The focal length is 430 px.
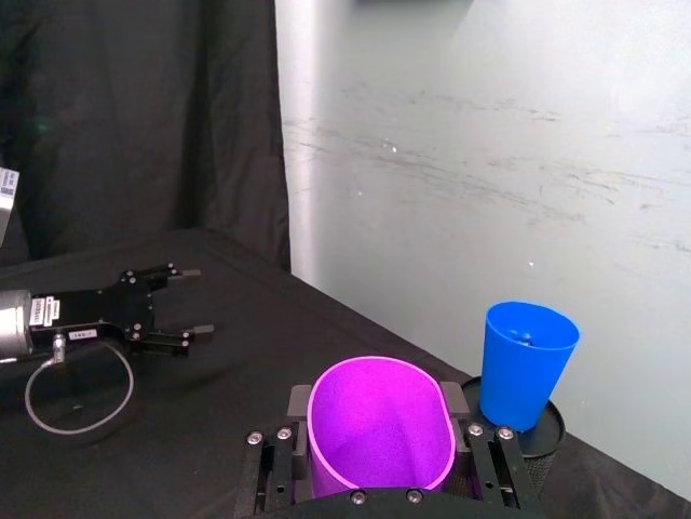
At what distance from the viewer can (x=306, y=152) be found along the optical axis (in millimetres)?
1072

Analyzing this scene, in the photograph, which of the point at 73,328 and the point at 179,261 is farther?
the point at 179,261

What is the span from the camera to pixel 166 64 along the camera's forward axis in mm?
773

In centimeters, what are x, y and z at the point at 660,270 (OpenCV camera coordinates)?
(45.1, 1.5, 60.2)

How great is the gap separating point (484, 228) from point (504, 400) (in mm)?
519

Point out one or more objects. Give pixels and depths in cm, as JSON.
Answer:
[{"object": "purple cup", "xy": [379, 427], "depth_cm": 16.9}]

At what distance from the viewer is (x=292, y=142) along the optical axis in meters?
1.099

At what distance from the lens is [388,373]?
16.3 centimetres

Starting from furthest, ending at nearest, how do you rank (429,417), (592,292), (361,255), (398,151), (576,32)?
(361,255)
(398,151)
(592,292)
(576,32)
(429,417)

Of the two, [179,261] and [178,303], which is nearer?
[178,303]

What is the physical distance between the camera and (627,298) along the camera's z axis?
0.641 metres

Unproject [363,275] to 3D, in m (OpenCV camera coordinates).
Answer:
(0.046, 0.037, 1.054)

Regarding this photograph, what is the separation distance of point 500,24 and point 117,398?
0.744 metres

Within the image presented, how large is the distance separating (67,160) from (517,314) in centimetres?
78.0

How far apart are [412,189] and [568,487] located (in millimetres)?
604

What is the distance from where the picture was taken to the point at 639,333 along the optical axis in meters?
0.643

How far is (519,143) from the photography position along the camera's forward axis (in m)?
0.694

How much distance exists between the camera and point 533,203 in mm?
704
